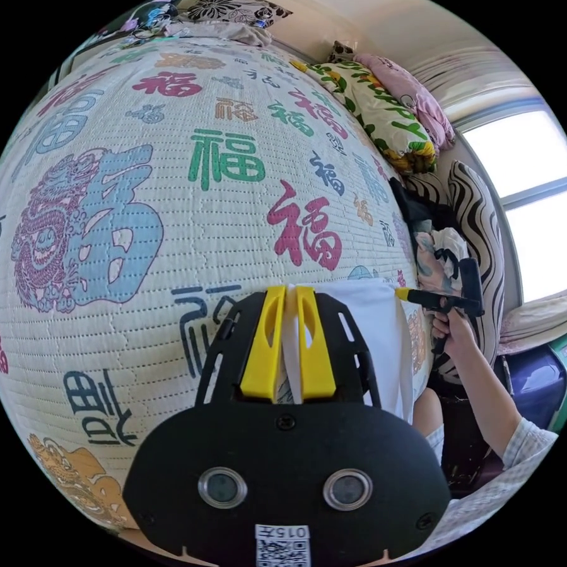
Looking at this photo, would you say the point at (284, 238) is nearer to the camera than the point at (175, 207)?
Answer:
no
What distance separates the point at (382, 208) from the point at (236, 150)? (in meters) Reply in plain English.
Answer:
Roughly 0.305 m.
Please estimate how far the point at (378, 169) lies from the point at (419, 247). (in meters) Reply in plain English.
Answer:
roughly 0.246 m
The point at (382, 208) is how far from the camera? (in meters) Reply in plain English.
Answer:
It's 0.315 m away.
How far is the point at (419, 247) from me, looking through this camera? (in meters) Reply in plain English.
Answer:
I'd say 0.390 m.
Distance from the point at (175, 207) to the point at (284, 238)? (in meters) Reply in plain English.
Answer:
Close to 0.095 m.
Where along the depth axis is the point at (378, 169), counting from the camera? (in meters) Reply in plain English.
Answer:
It's roughly 0.394 m from the lens.
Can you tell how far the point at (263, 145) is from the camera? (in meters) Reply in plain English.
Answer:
The camera is 0.168 m from the point at (263, 145).
